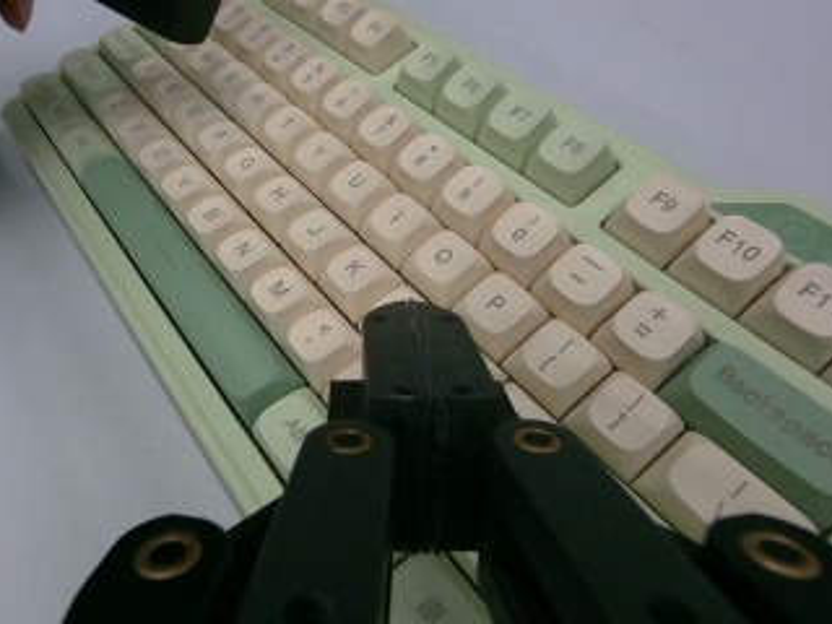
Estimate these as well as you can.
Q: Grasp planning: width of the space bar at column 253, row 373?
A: approximately 1.7 cm
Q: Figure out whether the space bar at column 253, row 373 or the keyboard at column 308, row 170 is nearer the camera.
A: the space bar
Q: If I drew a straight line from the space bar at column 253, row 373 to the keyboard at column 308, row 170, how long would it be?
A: approximately 6.8 cm
